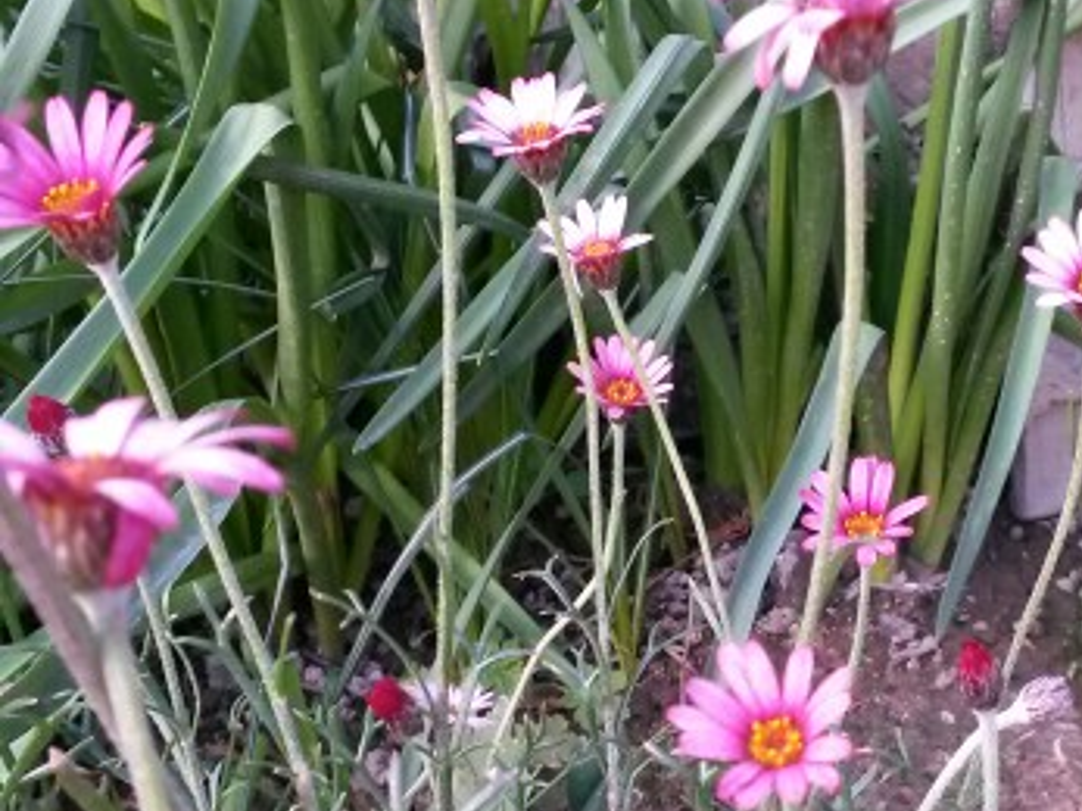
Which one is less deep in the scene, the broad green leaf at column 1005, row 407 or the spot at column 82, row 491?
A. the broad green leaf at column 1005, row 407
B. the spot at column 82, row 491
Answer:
B.
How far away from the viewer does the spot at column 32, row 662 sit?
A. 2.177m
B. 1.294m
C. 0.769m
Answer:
C.
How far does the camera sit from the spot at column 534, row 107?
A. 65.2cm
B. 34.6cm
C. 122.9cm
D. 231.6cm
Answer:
A.
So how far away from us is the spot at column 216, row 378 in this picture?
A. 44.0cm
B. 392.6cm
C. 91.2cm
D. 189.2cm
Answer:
C.
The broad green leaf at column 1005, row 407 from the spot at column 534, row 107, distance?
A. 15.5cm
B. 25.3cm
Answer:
B.
